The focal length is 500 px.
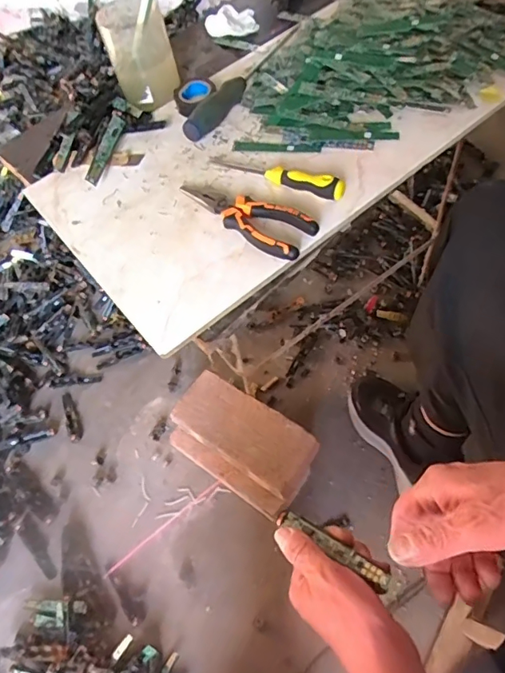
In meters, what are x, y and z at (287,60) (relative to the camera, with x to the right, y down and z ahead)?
(0.042, -0.333, 0.601)

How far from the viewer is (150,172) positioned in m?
0.560

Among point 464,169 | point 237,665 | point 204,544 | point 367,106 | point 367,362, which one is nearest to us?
point 367,106

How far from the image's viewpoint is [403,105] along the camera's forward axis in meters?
0.539

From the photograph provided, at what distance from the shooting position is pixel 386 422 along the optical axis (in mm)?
755

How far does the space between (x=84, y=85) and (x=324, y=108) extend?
928mm

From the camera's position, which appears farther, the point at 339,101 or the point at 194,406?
the point at 194,406

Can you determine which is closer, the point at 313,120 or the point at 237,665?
the point at 313,120

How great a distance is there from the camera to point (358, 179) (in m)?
0.517

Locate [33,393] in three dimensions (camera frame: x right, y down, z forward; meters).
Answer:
(-0.406, 0.106, 0.923)

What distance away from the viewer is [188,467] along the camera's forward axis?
2.749 feet

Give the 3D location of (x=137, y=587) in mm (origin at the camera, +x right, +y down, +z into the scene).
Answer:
(-172, 376, 748)

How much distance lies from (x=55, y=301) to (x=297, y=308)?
1.586 feet

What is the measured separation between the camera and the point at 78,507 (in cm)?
81.2

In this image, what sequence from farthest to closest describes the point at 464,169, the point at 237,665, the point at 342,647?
the point at 464,169
the point at 237,665
the point at 342,647

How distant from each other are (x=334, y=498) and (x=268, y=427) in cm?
15.8

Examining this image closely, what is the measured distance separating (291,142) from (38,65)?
1103 mm

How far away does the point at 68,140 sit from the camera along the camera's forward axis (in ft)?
1.886

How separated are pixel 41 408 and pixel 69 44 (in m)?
0.990

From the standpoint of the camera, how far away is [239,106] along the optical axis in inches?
23.21

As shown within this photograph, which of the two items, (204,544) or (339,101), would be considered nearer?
(339,101)

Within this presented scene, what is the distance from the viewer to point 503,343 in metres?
0.405

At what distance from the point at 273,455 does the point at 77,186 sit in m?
0.450
